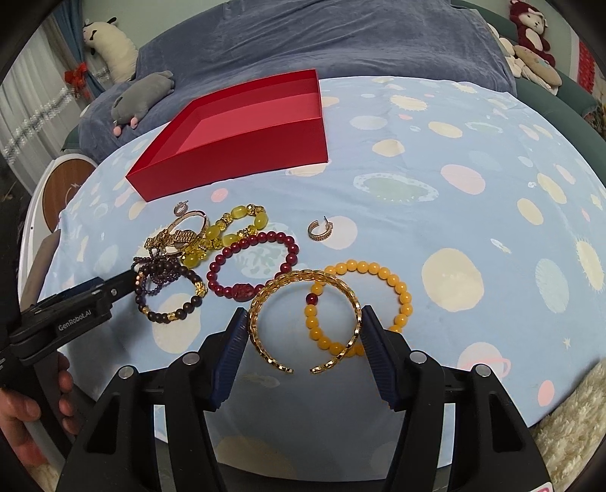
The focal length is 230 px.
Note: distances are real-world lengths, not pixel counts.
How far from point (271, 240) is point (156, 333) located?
0.119 m

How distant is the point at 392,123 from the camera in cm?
24.9

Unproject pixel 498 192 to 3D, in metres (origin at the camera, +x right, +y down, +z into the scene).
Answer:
(0.187, -0.060, 0.163)

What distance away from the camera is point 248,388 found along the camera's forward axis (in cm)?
12.0

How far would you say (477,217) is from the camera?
0.503 feet

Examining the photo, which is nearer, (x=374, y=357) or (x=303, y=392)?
(x=374, y=357)

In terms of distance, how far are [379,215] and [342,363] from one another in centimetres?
11.0

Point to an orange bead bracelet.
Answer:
[378, 303]

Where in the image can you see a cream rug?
[568,435]

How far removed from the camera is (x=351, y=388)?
0.367ft

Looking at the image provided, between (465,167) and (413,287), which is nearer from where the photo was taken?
(413,287)

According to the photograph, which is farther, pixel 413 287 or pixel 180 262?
pixel 180 262

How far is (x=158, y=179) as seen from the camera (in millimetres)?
226

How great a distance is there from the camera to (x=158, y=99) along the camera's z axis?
875 mm

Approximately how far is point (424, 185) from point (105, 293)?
26.7 centimetres

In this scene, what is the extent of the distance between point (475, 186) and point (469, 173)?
20 mm

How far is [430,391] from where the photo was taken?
55mm

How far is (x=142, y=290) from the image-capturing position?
0.169m

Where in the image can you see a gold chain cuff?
(303, 321)

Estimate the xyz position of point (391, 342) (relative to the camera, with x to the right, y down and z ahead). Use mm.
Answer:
(34, 34, 83)
